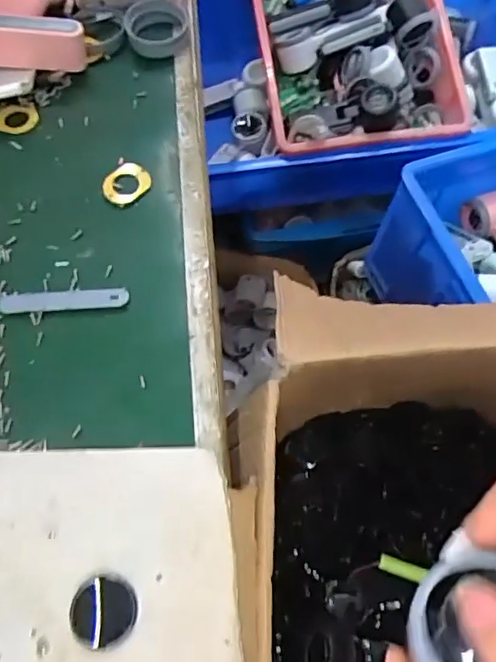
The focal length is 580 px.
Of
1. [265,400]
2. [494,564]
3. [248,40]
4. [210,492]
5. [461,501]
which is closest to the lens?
[494,564]

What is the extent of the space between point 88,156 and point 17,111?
3.49 inches

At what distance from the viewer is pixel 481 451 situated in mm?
581

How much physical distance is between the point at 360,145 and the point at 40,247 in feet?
1.775

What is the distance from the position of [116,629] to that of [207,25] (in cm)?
98.4

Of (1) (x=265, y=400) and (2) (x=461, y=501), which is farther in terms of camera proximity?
(2) (x=461, y=501)

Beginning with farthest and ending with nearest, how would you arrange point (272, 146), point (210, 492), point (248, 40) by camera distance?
point (248, 40) → point (272, 146) → point (210, 492)

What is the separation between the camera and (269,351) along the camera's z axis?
1.046 meters

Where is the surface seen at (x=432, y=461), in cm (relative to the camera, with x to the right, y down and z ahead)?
(18.7, 13.2, 58.9)

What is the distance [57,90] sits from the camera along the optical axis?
0.520 metres

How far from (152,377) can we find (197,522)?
10.5cm

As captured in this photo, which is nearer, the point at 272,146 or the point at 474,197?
the point at 474,197

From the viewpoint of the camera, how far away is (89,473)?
37.6 centimetres

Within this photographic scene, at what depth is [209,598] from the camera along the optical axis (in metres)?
0.345

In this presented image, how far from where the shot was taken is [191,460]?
1.229ft

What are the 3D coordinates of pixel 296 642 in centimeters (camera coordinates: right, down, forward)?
(4.4, 27.9, 52.5)

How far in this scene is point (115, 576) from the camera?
0.351m

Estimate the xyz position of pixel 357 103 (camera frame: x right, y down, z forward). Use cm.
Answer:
(16.1, -33.6, 84.3)

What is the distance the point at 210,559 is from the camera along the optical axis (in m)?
0.354

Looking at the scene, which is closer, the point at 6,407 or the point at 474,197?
the point at 6,407

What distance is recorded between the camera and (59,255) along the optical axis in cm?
45.1

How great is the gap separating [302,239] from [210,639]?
0.688 metres

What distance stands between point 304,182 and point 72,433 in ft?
2.020
